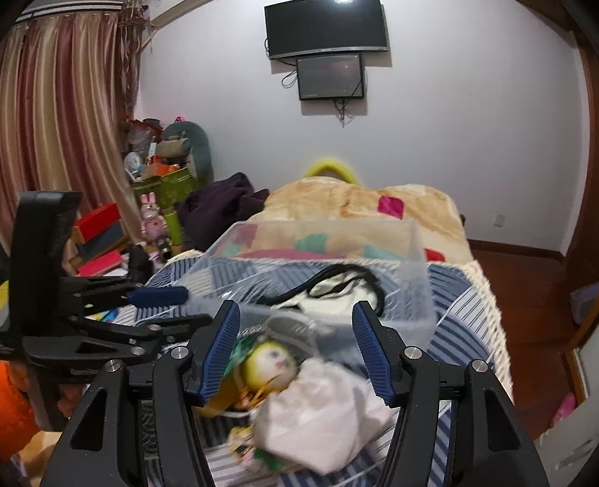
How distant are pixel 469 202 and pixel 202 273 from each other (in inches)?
64.56

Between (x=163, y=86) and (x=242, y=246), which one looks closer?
(x=242, y=246)

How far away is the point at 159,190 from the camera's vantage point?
1368 mm

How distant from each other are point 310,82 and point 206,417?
149.5 centimetres

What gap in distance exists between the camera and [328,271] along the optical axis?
277mm

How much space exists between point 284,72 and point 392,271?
146.7 centimetres

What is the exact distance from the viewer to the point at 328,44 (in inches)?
40.00

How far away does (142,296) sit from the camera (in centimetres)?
16.7

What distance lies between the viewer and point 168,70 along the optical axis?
136.4 cm

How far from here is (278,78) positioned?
126.4 cm

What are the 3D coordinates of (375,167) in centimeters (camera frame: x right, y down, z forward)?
(47.6, -47.5, 139.8)

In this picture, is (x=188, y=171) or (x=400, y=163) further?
(x=188, y=171)

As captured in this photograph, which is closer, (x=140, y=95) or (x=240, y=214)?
(x=240, y=214)

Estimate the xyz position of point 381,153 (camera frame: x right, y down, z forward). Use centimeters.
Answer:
(50.1, -55.2, 134.4)

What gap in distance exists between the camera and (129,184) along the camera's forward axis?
1.437 meters

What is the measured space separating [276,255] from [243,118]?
1446 millimetres

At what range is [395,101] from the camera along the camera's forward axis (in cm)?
115.0

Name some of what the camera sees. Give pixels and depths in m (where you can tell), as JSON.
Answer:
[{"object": "wooden floor", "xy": [526, 286]}, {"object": "cream blanket", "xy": [360, 208], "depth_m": 0.701}, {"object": "clear plastic box", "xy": [422, 270]}, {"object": "small yellow-headed doll", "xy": [268, 365], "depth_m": 0.166}, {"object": "dark garment", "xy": [220, 208], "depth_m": 0.727}, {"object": "white cloth", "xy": [325, 421], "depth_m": 0.114}]
